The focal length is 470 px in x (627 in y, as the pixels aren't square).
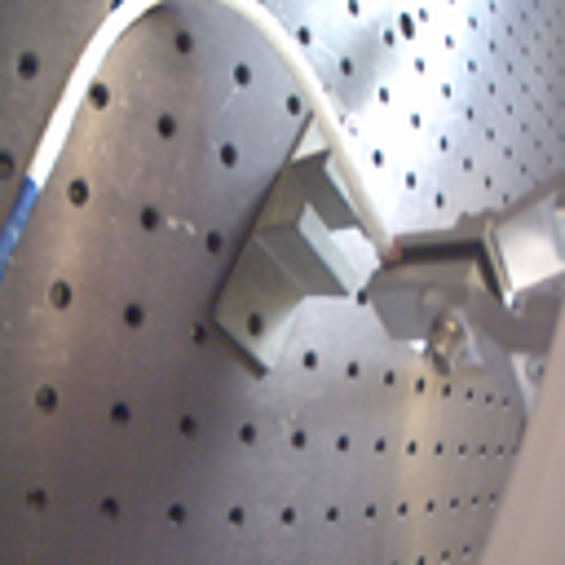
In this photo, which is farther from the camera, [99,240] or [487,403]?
[487,403]

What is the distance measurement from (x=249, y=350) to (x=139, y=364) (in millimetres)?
41

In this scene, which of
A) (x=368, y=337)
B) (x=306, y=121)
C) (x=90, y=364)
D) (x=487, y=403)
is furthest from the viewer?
(x=487, y=403)

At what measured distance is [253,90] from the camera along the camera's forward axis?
0.553 ft

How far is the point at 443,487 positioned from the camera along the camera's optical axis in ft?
0.798

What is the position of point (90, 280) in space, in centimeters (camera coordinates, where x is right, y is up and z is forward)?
(-6.1, 0.1, 13.5)

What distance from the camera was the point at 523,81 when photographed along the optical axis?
0.302 meters

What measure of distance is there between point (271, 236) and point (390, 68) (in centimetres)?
10.2

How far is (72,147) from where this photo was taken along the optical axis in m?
0.131

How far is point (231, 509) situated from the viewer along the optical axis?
6.82 inches

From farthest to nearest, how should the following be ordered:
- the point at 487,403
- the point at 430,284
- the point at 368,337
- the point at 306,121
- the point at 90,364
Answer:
the point at 487,403 → the point at 368,337 → the point at 306,121 → the point at 90,364 → the point at 430,284

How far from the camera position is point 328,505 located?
0.193 m

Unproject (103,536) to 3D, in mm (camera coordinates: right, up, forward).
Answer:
(-60, -62, 137)

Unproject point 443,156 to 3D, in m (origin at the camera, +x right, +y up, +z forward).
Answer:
(0.085, 0.053, 0.239)

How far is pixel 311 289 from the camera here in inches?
6.83

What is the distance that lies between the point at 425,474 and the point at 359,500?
50mm

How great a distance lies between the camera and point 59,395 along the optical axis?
12.9 cm

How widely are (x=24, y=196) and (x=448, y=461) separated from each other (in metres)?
0.229

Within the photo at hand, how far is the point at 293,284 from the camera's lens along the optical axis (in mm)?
176

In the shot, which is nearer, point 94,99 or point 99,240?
point 99,240

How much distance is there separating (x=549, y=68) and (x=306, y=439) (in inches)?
12.66

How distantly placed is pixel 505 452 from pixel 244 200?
231 millimetres

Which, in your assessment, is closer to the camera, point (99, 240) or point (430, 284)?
point (430, 284)
